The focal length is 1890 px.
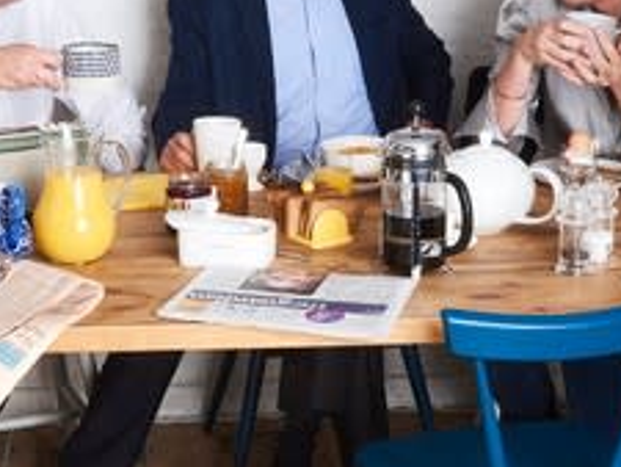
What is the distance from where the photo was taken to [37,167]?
2.70 metres

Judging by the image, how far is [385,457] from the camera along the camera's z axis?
2.57 m

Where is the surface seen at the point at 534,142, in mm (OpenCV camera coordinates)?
(384, -157, 3239)

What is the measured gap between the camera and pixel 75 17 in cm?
349

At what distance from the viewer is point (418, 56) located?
11.8 ft

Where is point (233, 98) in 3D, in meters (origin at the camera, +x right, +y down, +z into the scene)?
(-0.14, -0.25, 3.51)

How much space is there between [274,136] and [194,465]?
2.16 feet

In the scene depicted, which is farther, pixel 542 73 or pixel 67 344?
pixel 542 73

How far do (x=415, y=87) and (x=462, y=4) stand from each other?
262mm

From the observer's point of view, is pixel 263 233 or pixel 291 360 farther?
pixel 291 360

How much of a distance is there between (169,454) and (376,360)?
77cm

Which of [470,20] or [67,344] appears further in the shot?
[470,20]

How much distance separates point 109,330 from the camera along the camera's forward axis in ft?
7.22

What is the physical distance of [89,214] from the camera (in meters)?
2.42

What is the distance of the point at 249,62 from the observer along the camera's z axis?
11.5ft

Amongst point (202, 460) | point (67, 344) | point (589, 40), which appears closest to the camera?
point (67, 344)

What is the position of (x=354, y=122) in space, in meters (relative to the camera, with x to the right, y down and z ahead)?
(0.08, -0.21, 3.58)

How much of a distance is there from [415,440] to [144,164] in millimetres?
1146

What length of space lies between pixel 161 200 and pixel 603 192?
2.36ft

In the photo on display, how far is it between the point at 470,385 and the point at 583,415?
1.26 metres

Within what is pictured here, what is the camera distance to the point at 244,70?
3.51 m

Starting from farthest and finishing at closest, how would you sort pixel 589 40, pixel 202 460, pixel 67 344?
pixel 202 460 > pixel 589 40 > pixel 67 344

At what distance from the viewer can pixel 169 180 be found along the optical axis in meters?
2.79
